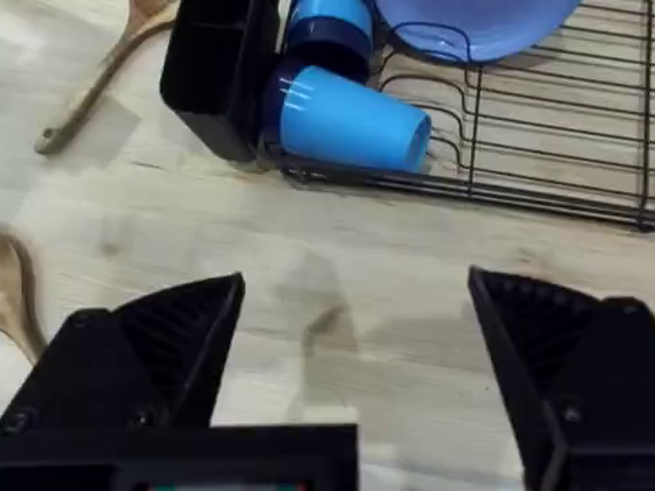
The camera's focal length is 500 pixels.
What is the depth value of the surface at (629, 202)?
17.9 in.

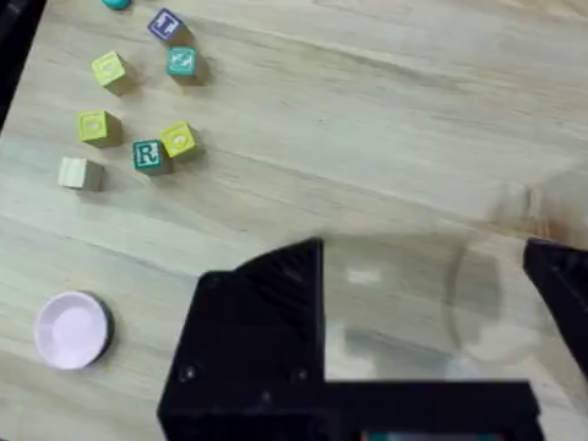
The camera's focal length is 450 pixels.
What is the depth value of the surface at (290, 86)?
19.4 in.

